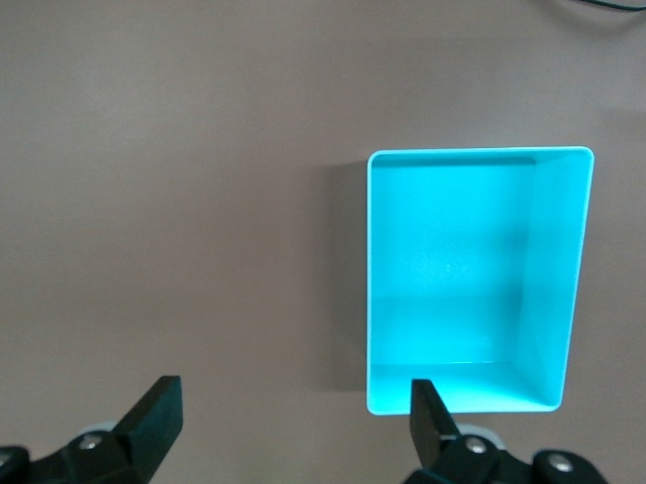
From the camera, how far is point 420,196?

Around 20.4 in.

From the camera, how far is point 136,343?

Around 22.5 in.

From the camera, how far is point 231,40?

Around 18.8 in.

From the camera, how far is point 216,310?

Around 22.0 in.

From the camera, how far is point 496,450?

Around 4.0 in.

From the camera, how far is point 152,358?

Around 22.7 in.

